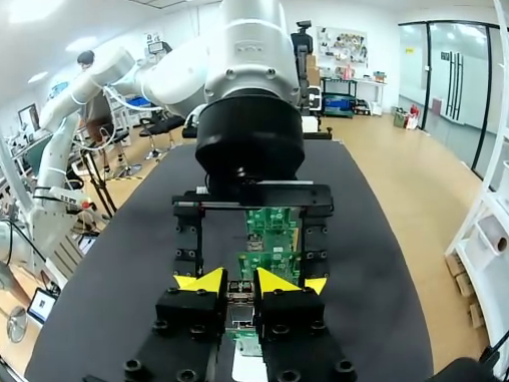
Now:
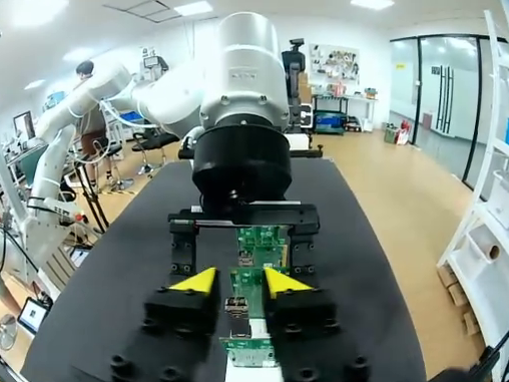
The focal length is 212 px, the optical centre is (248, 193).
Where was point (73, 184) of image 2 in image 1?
[81, 173]
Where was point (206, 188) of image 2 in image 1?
[211, 166]
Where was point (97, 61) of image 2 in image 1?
[99, 49]
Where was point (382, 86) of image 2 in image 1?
[391, 70]
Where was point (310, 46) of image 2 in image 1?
[317, 29]
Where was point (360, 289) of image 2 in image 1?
[371, 276]
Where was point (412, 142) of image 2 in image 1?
[421, 128]
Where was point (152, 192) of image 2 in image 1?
[159, 175]
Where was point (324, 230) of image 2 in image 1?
[337, 213]
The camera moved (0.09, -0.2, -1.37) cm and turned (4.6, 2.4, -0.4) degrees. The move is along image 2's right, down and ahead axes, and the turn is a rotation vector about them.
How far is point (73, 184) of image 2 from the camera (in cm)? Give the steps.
In image 1: (81, 173)
Lens distortion: too large to triangulate
Estimated depth ≈ 258.2 cm
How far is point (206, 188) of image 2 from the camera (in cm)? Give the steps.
In image 1: (211, 166)
Lens distortion: small
With the camera's turn undone = (211, 166) rotated by (-4.6, -2.4, 0.4) degrees = (202, 183)
Parallax in y = 183 - 188 = -5 px, too small to triangulate
Estimated depth ≈ 14.6 cm
